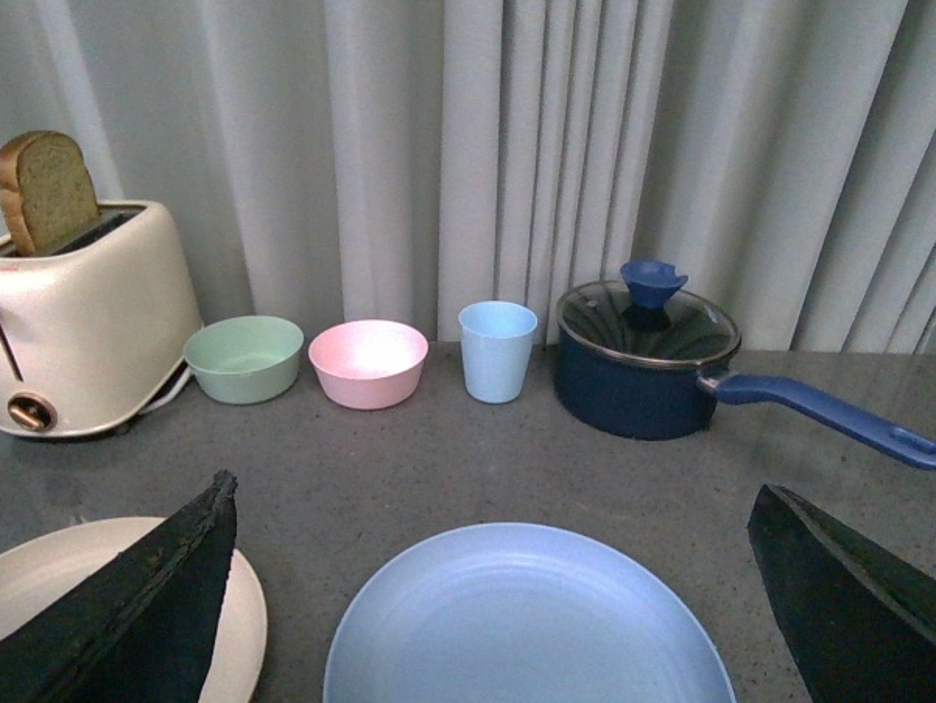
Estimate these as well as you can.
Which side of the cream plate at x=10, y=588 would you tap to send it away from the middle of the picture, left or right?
Right.

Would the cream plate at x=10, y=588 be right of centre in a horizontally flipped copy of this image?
Yes.

